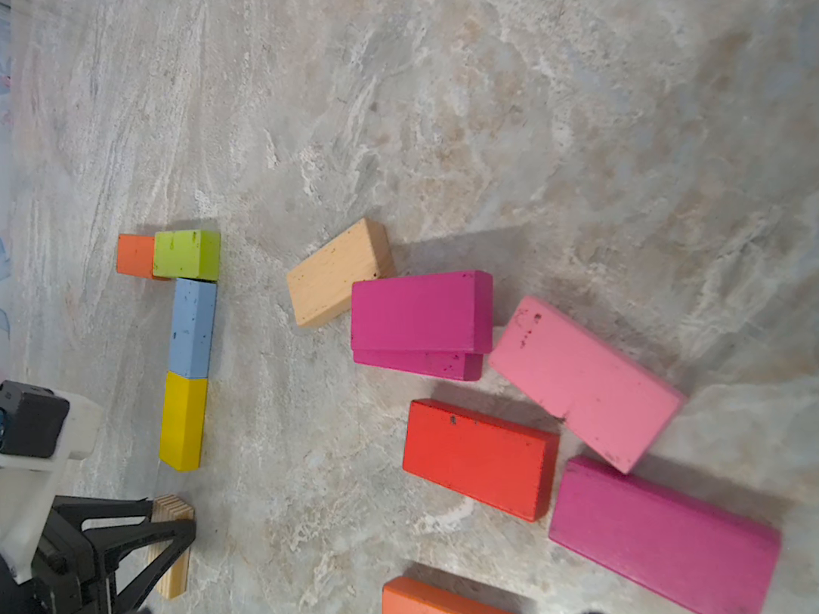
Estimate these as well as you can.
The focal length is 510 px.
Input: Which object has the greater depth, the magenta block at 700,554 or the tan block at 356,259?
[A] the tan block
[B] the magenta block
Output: A
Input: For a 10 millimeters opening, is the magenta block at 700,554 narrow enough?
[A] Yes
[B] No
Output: B
